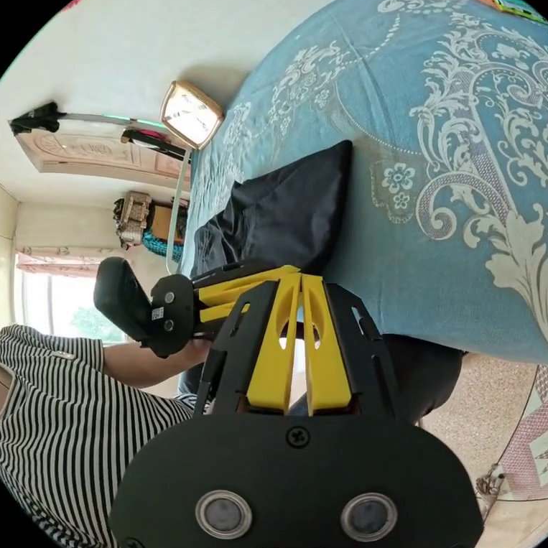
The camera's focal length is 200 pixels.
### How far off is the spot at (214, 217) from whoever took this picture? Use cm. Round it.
63

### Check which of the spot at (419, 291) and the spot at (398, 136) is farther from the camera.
spot at (398, 136)

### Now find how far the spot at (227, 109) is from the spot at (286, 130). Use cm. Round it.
70

